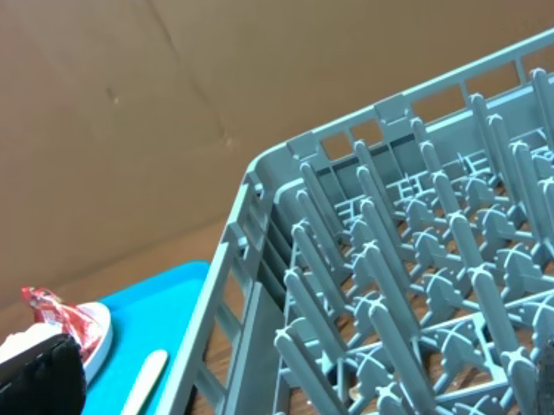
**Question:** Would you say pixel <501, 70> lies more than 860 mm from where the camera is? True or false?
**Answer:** False.

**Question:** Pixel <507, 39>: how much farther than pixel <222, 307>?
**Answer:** 211 mm.

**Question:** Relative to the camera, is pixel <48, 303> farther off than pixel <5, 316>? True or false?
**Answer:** False.

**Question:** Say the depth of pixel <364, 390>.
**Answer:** 291 mm.

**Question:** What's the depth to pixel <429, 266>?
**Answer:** 374 mm.

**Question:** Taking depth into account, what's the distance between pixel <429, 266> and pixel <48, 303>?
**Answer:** 416 mm.

